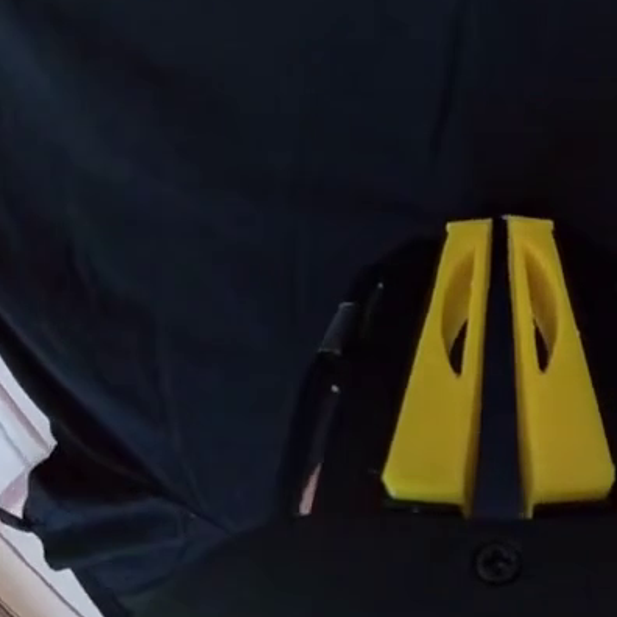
Looking at pixel column 193, row 387 and pixel column 324, row 296, what sits nearer the lens is pixel column 324, row 296.
From the look of it, pixel column 165, row 415 is 0.27 meters from the camera.
The range from the camera to pixel column 259, row 373 is 0.24 meters.
Between pixel column 167, row 382 and pixel column 324, row 296, the distance is 0.11 meters.
